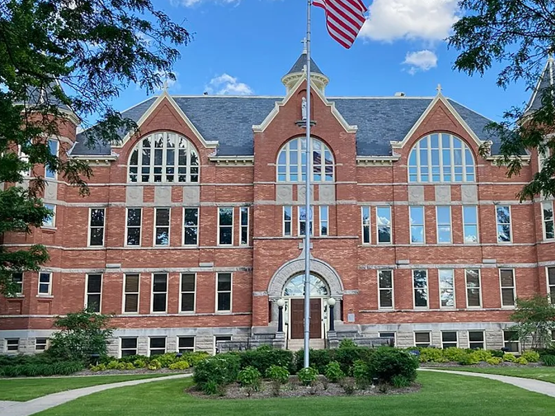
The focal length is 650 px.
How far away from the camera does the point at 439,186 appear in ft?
121

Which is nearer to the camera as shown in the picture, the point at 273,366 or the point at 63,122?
the point at 63,122

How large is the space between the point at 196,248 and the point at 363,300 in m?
9.68

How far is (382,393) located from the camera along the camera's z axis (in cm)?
1832

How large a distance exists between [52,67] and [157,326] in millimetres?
25907

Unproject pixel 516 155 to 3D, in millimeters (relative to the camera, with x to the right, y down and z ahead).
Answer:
(4673, -1020, 12523)

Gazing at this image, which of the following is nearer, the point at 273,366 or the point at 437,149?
the point at 273,366

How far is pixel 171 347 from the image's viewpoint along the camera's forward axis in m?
35.8

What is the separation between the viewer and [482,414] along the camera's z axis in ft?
45.2

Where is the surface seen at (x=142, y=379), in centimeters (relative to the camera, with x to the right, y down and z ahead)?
(-514, 655, 2536)

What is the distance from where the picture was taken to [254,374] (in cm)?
1887

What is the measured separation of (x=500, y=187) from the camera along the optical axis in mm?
36663

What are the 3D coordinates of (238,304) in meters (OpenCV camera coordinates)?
(-2.14, 5.27, 35.92)

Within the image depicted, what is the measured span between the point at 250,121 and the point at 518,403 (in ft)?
91.7

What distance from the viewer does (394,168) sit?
3708cm

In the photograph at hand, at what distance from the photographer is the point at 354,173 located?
36.3 metres

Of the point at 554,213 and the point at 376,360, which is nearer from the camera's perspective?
the point at 376,360

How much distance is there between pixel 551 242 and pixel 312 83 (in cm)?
1696

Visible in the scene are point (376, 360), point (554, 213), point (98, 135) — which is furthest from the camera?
point (554, 213)

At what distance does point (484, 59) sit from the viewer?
11125mm

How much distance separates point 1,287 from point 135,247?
709 centimetres

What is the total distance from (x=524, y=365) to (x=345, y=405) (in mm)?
16669

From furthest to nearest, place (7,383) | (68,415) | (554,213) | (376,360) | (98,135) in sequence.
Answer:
(554,213)
(7,383)
(376,360)
(68,415)
(98,135)
